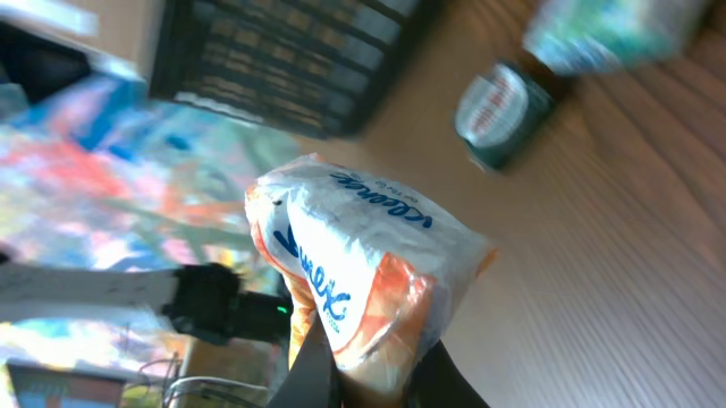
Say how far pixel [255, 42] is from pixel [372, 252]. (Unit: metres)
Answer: 0.405 m.
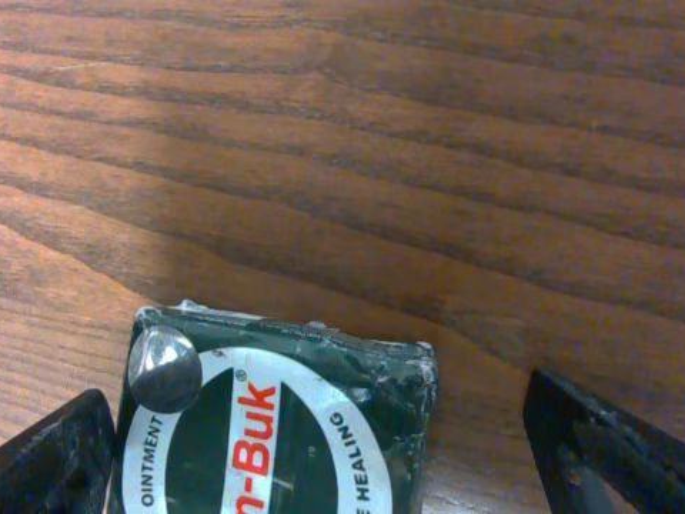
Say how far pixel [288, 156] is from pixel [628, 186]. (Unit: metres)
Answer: 0.075 m.
